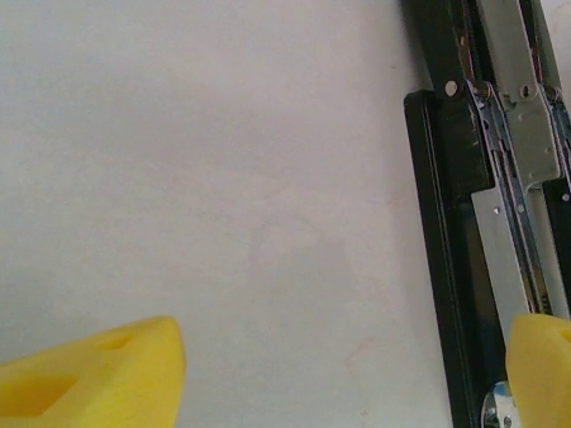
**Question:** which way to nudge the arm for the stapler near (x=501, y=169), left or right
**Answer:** right

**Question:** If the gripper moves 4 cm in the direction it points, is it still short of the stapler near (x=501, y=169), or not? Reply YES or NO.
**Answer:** YES

